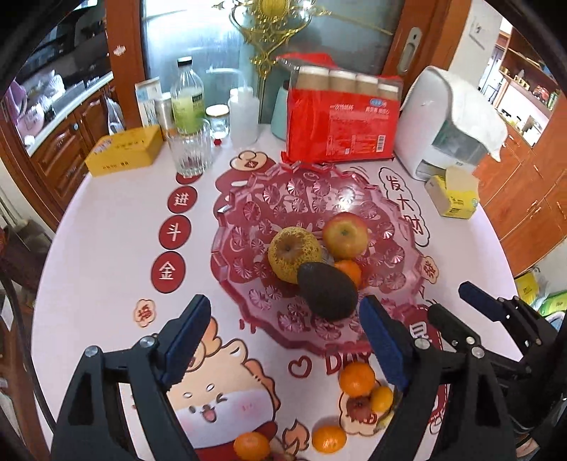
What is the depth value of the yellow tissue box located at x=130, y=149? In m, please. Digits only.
0.342
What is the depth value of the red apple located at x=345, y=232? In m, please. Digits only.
0.280
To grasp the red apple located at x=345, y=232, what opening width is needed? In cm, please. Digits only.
6.3
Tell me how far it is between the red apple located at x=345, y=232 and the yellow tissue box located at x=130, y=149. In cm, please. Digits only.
43.8
